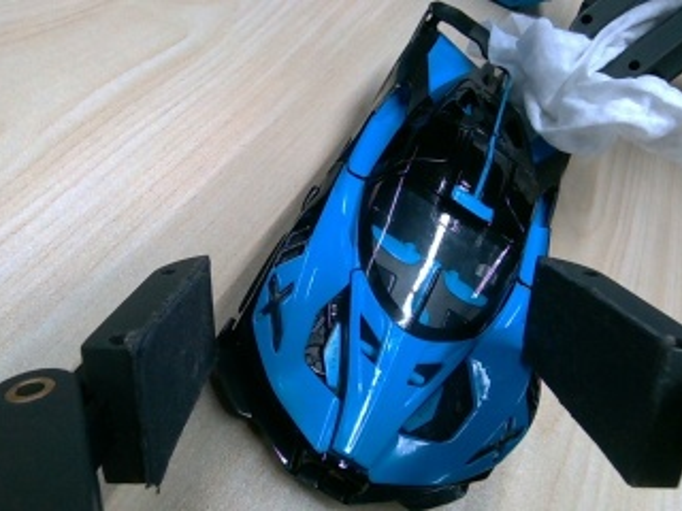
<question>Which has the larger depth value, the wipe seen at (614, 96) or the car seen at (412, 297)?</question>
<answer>the wipe</answer>
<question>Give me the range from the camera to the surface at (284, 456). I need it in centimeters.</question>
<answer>about 8.3cm</answer>
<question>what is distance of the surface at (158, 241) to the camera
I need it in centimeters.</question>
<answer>about 11.9cm</answer>
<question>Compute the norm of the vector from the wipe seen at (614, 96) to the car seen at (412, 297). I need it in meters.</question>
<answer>about 0.087m</answer>
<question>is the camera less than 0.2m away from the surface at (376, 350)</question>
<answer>yep</answer>
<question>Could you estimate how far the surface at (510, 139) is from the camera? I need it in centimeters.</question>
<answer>about 11.9cm</answer>
